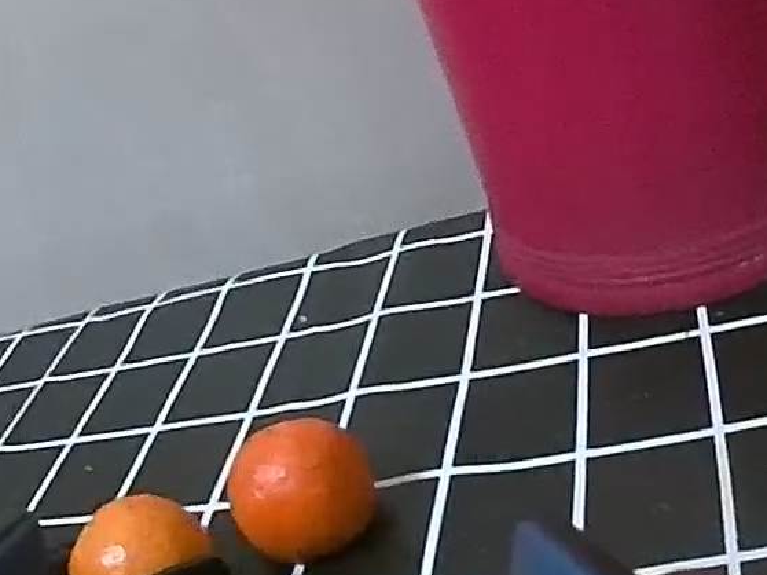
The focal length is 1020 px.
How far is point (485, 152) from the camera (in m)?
0.34
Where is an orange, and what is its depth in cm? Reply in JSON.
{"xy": [298, 484], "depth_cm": 26.2}
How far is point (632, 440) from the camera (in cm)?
26.4
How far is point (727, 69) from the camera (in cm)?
27.0
